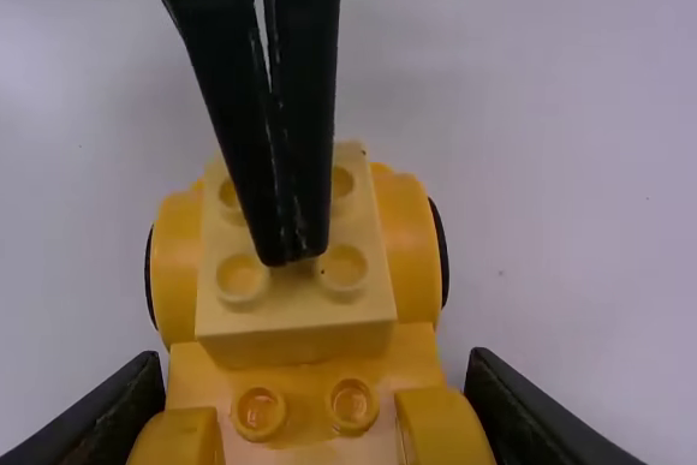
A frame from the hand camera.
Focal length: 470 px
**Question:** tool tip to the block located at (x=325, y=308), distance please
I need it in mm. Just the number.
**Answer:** 26

